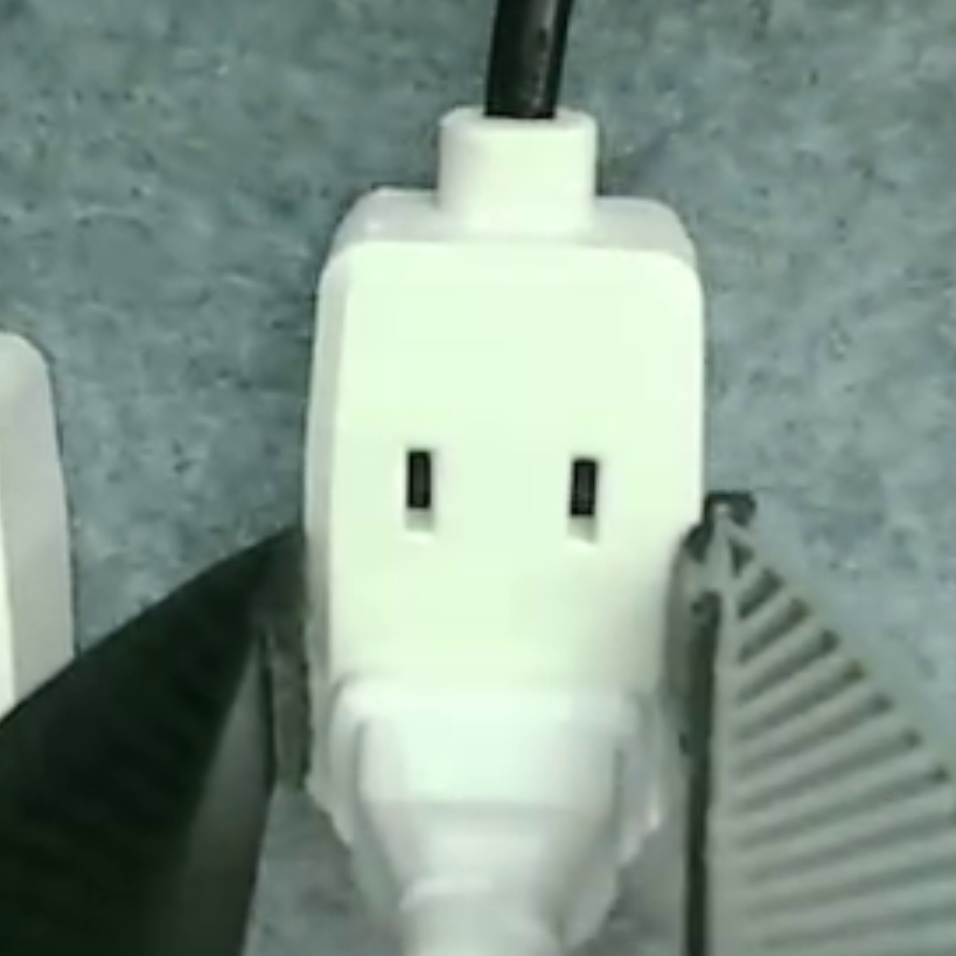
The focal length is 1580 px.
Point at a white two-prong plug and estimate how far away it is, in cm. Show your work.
Position in the image: (506, 428)
Opposite edges: (313, 612), (663, 612)
Size in pixels = 663 − 313 = 350 px
Real size ≈ 2.6 cm
Distance from the camera = focal length × real size ÷ size in pixels = 1580 × 2.6 ÷ 350 = 11.7 cm
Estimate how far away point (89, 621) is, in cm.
14.4
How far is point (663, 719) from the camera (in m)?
0.116
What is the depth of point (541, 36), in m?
0.114
